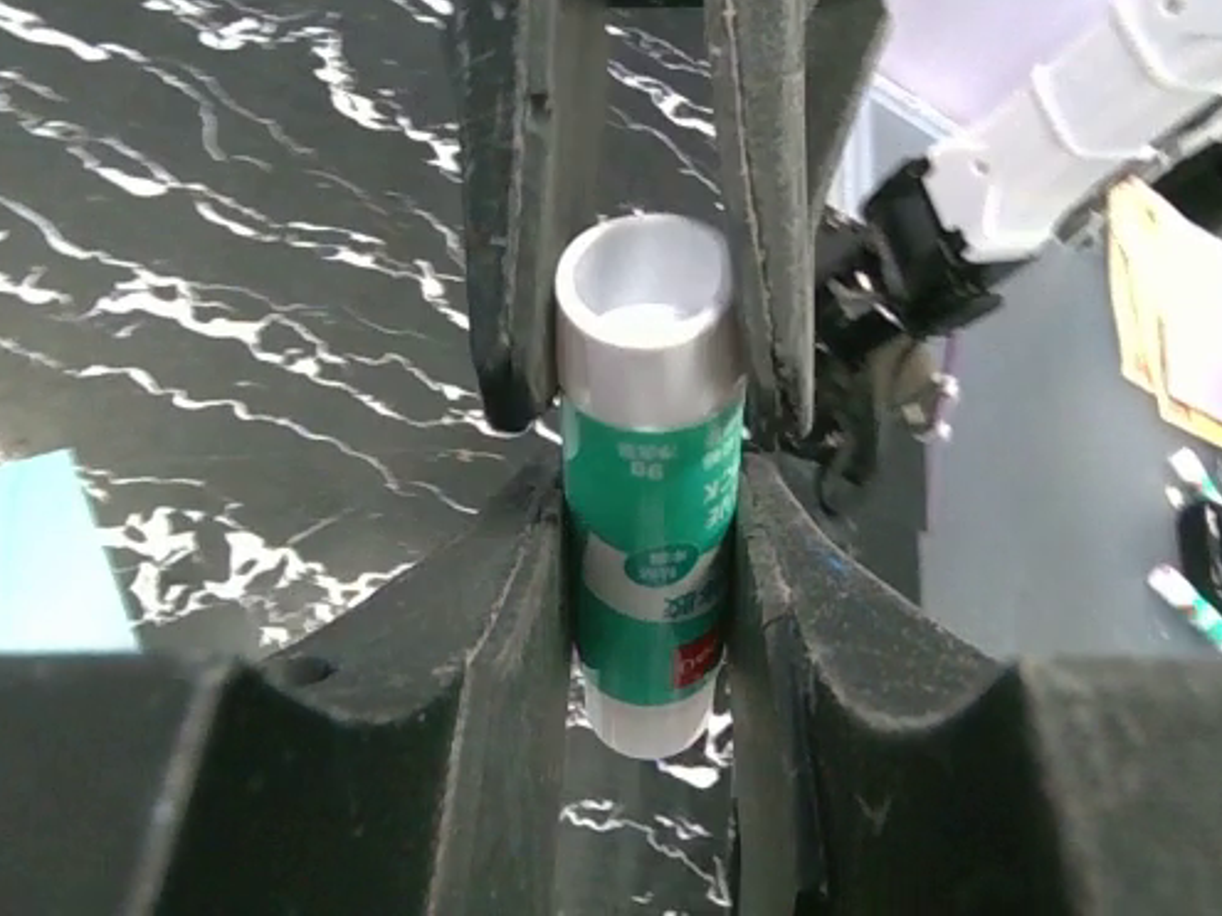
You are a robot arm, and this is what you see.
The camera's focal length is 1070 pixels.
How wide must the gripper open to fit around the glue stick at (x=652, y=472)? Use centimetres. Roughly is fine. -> 2 cm.
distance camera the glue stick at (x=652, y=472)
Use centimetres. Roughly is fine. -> 11 cm.
